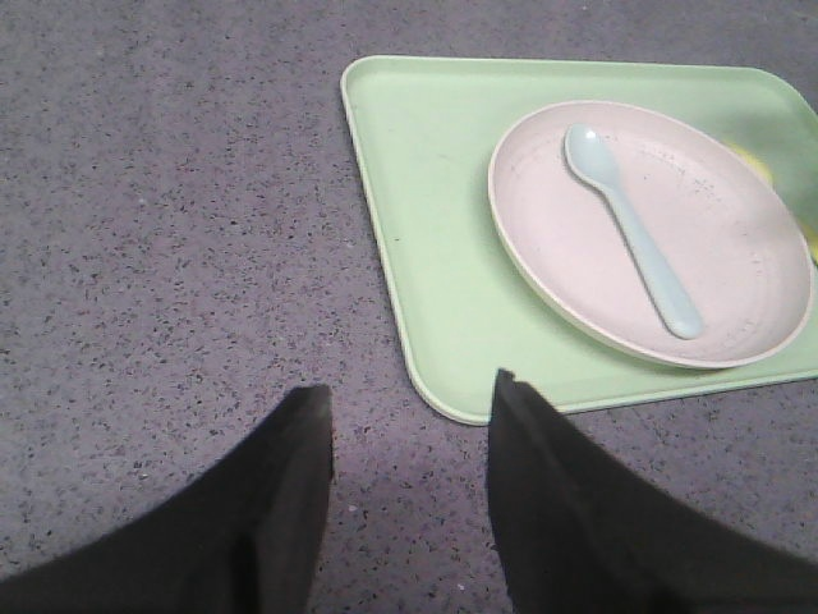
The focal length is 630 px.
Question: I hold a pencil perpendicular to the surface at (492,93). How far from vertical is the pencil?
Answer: ~1 deg

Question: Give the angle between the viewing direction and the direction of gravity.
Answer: ~35 deg

